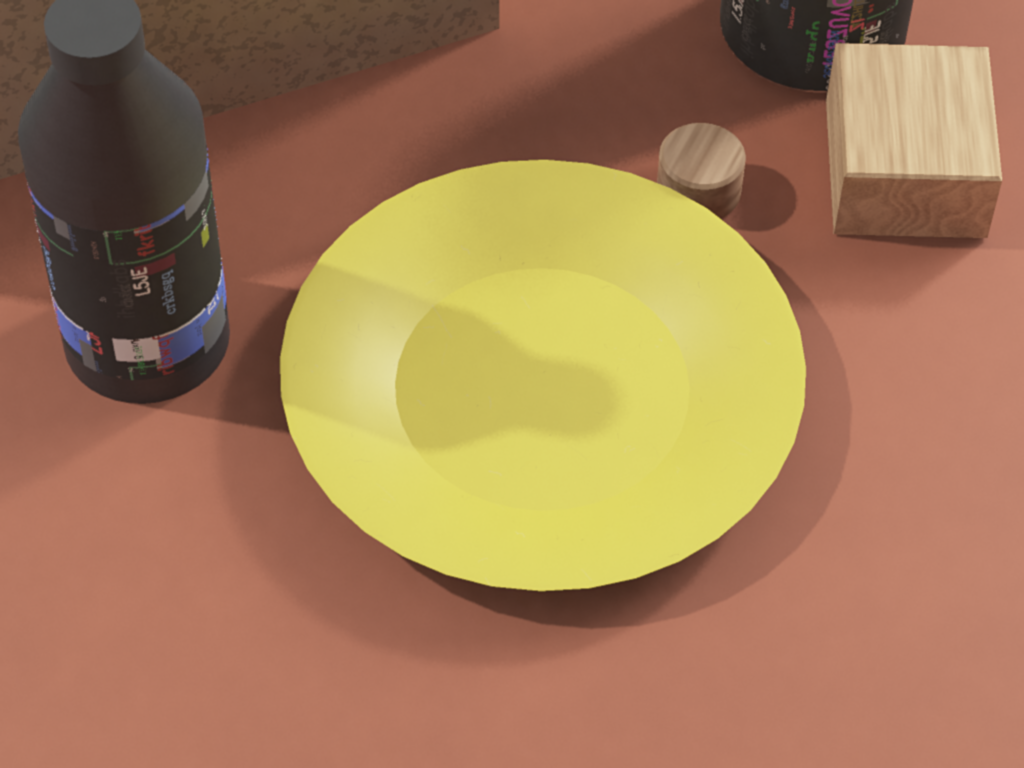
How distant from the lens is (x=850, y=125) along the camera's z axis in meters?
0.981

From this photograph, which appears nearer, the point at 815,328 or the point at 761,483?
the point at 761,483

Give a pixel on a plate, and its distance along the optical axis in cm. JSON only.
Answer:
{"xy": [542, 375], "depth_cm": 95.5}

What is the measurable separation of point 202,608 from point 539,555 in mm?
115

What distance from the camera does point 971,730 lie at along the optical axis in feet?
2.888

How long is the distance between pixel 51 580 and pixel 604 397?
20.4cm

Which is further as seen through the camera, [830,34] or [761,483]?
[830,34]

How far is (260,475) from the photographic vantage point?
3.064 ft

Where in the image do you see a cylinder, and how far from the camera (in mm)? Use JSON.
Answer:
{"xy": [703, 166], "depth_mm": 987}

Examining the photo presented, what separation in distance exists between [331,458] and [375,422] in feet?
0.085

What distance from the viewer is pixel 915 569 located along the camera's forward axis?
91.5 centimetres

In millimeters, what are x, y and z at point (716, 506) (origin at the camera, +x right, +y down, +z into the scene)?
(70, 42, 910)

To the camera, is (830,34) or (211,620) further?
(830,34)

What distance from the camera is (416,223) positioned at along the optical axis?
0.980 metres

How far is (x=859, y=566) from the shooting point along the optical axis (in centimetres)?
91.6

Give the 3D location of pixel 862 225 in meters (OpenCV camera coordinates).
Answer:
(0.130, -0.059, 0.992)

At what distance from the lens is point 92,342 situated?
92.5 centimetres

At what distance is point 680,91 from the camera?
1.037 metres

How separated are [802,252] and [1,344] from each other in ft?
0.971
